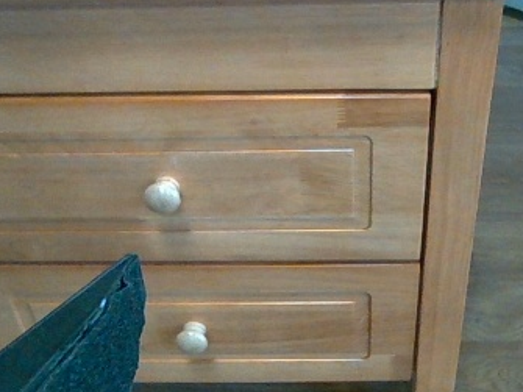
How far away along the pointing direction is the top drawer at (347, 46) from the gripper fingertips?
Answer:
About 28.4 cm.
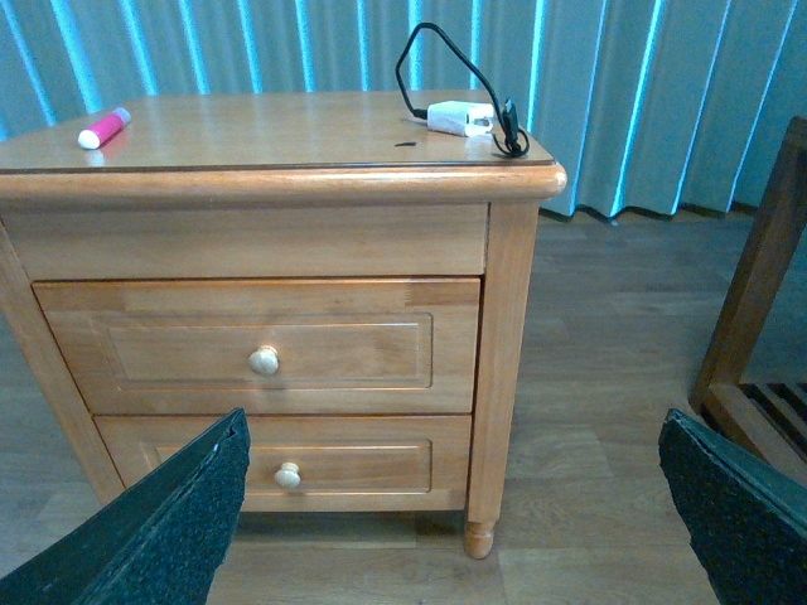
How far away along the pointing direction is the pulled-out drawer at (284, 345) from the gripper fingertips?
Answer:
About 28.8 cm.
